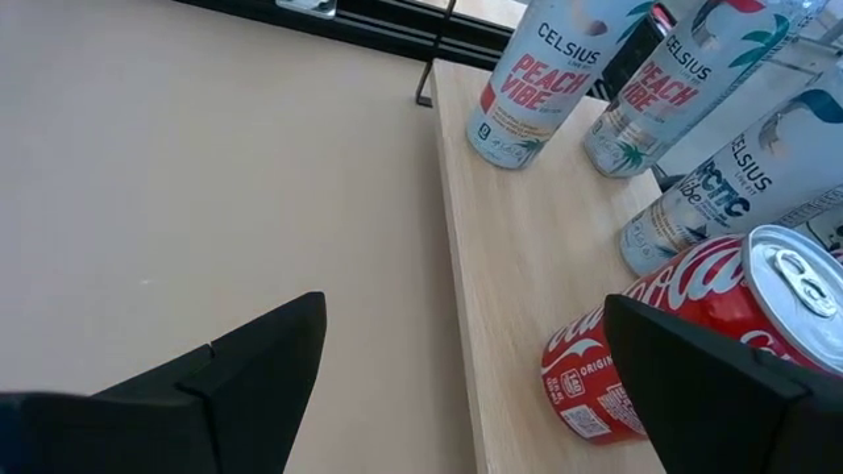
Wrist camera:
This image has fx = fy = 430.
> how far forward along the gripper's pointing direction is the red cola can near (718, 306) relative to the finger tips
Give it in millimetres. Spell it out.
twenty-six millimetres
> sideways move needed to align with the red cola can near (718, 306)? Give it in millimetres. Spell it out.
right: eighty-four millimetres
